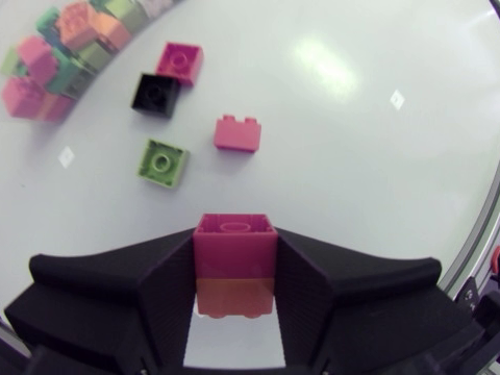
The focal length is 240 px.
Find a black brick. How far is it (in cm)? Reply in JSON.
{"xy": [154, 94], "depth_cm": 18.0}
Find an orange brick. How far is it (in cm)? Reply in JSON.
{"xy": [235, 300], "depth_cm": 9.1}
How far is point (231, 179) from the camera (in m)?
0.194
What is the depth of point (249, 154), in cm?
19.4
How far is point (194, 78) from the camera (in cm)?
18.5
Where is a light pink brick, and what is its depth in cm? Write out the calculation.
Pixel: (236, 132)
Edge pixels: (214, 131), (260, 136)
Apparent size = sqrt((260 - 214)**2 + (136 - 131)**2) = 46 px
Physical size ~ 3.2 cm
Depth = focal length * physical size / apparent size = 240 * 3.2 / 46 = 16.7 cm
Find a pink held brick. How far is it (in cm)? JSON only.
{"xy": [235, 242], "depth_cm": 8.9}
